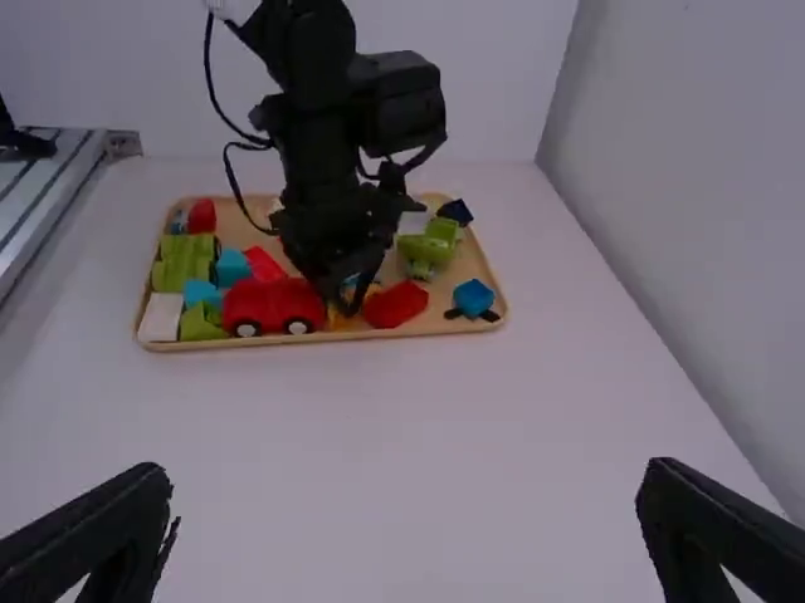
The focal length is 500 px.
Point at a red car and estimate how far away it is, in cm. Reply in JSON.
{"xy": [281, 307], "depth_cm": 47.3}
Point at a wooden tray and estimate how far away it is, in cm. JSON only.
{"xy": [235, 233], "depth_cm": 60.3}
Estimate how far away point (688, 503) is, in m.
0.078
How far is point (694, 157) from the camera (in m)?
0.514
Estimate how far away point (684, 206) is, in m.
0.530
